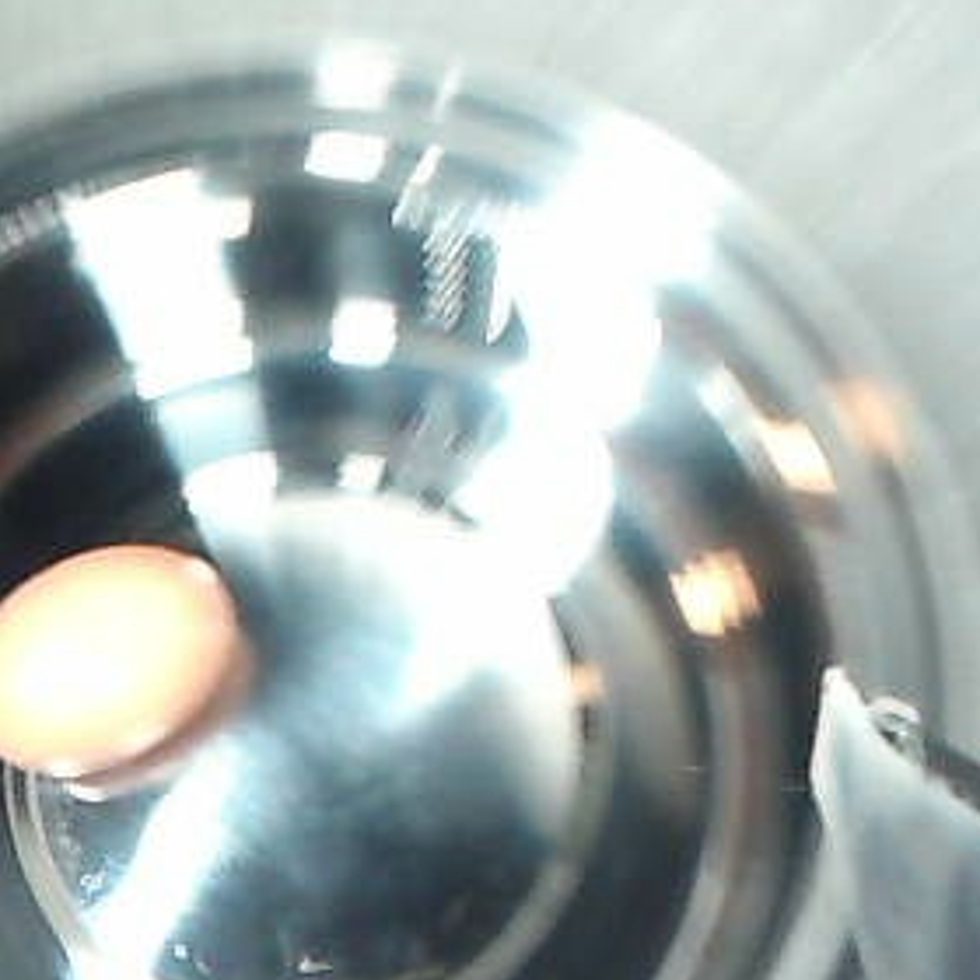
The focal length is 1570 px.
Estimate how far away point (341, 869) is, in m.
0.35
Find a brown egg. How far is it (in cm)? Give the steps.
Pixel: (110, 656)
Edge pixels: (53, 569), (146, 754)
Size in the image = √((146 − 53)² + (754 − 569)²) = 207 px
True size ≈ 4.2 cm
Depth = focal length × true size / size in the image = 1570 × 4.2 / 207 = 31.9 cm
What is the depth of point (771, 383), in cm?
28.7
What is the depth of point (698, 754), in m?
0.33
